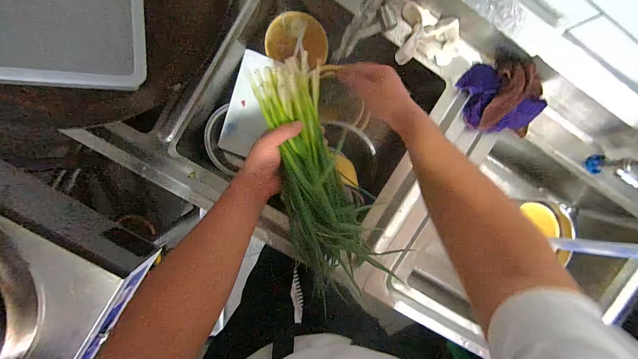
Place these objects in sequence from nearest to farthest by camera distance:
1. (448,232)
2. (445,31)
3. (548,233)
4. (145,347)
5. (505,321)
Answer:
(505,321), (145,347), (448,232), (445,31), (548,233)

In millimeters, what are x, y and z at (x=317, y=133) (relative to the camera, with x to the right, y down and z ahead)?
(-3, -72, 435)

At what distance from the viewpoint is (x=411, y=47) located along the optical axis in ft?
1.807

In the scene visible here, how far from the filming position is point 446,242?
383 millimetres

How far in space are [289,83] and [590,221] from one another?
37.15 inches

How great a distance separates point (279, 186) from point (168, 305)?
212 mm

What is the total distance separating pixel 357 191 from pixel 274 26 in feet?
1.410

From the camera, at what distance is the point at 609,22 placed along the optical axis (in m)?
0.426

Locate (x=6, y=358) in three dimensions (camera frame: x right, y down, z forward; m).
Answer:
(-0.619, 0.354, 0.548)

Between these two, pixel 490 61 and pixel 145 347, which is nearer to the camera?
pixel 145 347

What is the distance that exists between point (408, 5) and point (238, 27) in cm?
33.0

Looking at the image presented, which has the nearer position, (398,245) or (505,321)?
(505,321)

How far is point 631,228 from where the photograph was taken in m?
0.692

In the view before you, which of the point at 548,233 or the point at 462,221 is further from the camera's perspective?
the point at 548,233

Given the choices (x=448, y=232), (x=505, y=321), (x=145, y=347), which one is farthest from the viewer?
(x=448, y=232)

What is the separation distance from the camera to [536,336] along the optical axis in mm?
240

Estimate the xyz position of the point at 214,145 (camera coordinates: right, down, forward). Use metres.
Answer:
(-0.246, -0.079, 0.653)

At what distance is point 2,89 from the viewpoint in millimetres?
498

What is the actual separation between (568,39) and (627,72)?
120 mm

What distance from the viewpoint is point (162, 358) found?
0.321 metres

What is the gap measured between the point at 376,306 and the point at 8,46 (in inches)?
33.60

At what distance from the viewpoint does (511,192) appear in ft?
2.620

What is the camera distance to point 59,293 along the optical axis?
1.898ft
